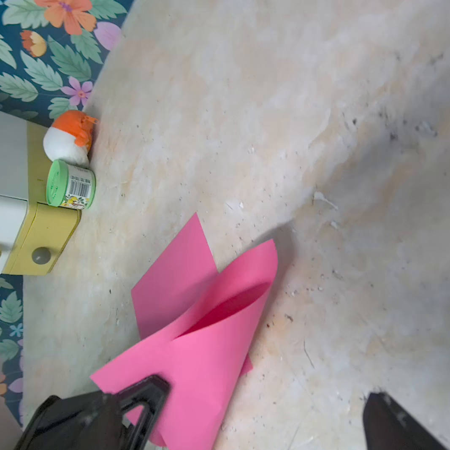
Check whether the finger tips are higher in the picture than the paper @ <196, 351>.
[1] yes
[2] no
2
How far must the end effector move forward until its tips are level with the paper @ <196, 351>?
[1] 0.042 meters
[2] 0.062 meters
2
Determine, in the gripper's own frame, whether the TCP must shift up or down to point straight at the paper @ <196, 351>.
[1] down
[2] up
1
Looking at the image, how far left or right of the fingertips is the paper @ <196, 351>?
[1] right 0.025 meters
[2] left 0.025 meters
2
